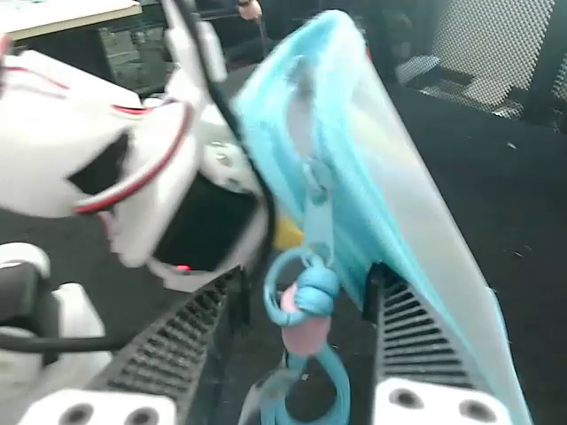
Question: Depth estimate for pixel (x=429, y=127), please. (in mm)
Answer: 443 mm

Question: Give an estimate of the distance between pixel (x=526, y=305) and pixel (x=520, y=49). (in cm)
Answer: 32.6 cm

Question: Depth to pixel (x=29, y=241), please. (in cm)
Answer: 36.5 cm

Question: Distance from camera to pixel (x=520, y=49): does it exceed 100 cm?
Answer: no

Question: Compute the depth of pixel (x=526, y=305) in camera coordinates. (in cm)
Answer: 26.5 cm

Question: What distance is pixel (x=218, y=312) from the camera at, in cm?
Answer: 10.8 cm

